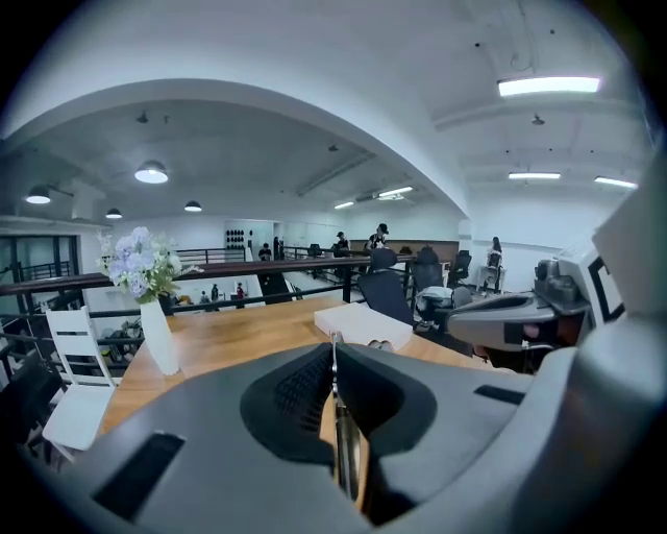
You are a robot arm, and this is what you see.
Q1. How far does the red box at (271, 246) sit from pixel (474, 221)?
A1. can't see any red box

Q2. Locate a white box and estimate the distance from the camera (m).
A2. (363, 323), 0.57 m

